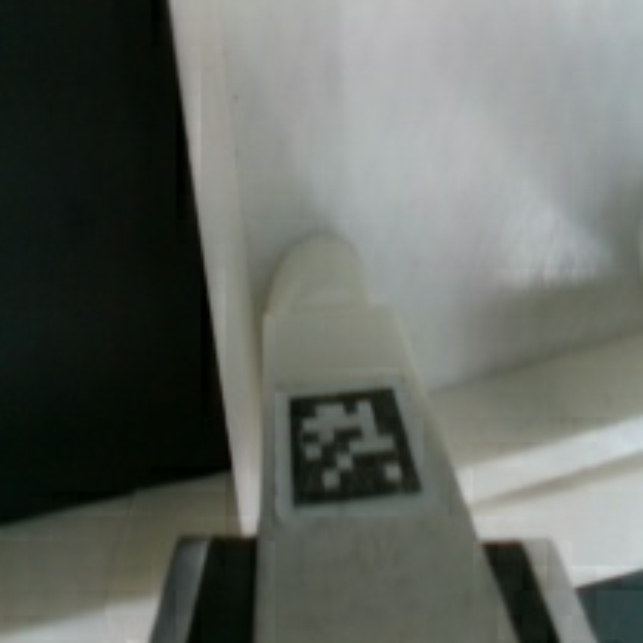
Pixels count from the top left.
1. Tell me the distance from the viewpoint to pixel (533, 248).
~15.1 cm
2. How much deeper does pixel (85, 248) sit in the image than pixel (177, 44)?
~3.4 cm
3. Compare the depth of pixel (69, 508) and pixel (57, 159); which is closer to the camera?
Pixel (57, 159)
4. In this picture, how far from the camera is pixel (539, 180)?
~14.6 cm
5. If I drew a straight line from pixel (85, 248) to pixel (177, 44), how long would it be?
~5.4 cm
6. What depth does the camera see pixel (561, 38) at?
~13.6 cm
